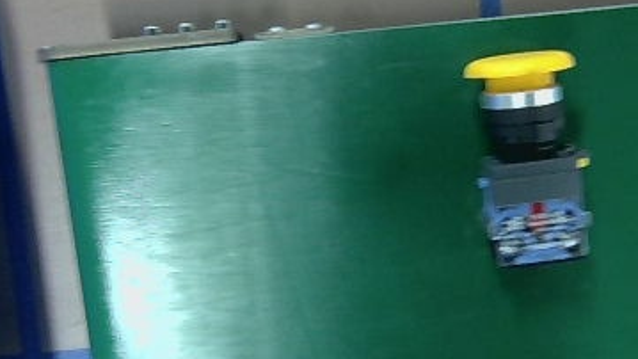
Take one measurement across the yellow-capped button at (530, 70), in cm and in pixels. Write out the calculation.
True size ≈ 4.1 cm
Edges: (466, 76), (572, 67)
Size in pixels = √((572 - 466)² + (76 - 67)²) = 106 px
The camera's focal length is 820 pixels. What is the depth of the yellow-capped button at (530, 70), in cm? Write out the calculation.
Depth = focal length · true size / size in pixels = 820 · 4.1 / 106 = 31.7 cm
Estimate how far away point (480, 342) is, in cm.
34.3
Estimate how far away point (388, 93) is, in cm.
33.0
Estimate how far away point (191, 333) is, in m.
0.343
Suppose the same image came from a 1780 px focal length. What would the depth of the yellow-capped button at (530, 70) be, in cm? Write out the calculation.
Depth = focal length · true size / size in pixels = 1780 · 4.1 / 106 = 68.8 cm
